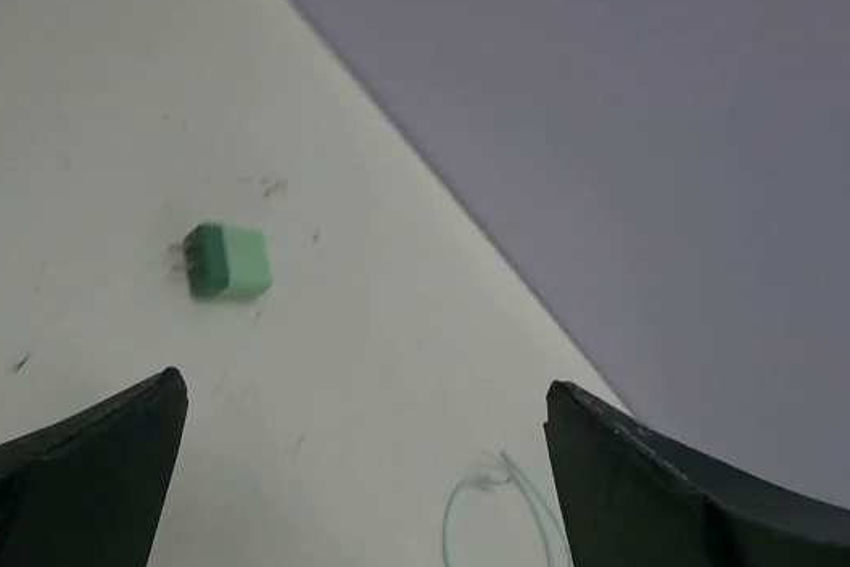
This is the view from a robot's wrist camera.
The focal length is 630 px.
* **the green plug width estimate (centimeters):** 4.9
